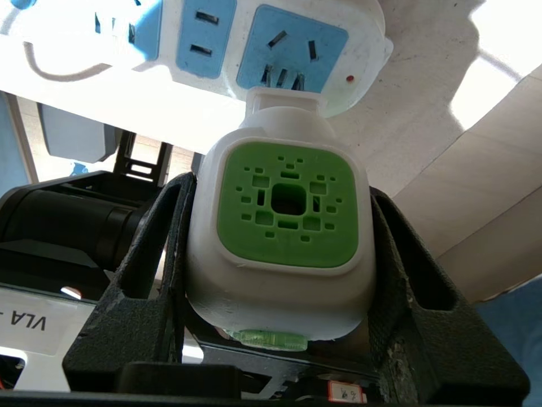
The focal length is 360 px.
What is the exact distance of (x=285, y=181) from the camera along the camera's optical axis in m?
0.103

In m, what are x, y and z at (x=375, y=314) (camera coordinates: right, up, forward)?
(0.030, -0.032, 0.107)

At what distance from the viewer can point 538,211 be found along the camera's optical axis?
127.4cm

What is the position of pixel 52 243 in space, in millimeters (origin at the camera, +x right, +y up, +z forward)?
(-258, -48, 411)

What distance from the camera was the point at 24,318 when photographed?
12.84 inches

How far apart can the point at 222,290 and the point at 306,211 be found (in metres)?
0.031

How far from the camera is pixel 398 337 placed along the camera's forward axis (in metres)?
0.093

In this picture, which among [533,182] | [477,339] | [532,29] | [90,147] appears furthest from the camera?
[533,182]

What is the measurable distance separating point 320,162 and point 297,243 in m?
0.025

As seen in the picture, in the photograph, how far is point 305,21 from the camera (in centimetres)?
13.3

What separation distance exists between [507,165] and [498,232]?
0.938ft

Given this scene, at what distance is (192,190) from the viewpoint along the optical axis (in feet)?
0.385

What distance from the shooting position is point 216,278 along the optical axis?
94mm

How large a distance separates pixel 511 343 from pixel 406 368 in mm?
1353

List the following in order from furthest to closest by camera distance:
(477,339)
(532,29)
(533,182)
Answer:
(533,182), (532,29), (477,339)

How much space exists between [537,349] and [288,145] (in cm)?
132.4

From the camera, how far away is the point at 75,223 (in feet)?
1.426

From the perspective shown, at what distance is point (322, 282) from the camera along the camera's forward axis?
97 mm

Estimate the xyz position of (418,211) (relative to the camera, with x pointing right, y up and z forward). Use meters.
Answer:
(0.554, -0.031, 1.437)

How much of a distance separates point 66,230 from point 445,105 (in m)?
0.417

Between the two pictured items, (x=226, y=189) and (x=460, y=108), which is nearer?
(x=226, y=189)

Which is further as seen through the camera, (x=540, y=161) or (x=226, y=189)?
(x=540, y=161)
